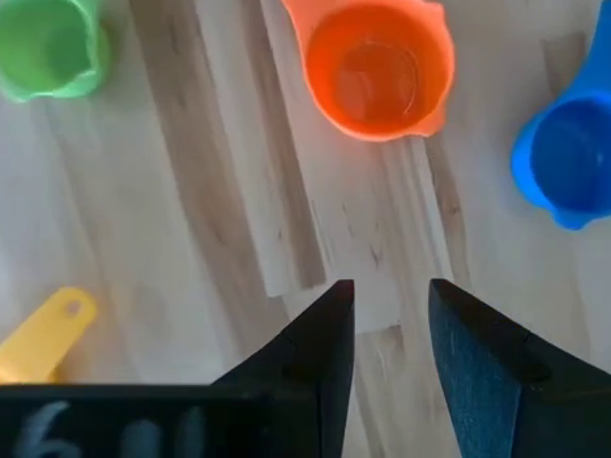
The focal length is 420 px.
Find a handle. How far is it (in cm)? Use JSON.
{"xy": [29, 355], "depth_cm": 26.3}
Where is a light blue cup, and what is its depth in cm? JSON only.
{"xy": [582, 153], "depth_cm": 28.9}
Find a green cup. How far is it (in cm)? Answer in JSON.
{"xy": [46, 34], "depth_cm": 27.2}
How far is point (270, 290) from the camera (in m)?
0.301
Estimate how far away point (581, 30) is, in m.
0.290
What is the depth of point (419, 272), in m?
0.302
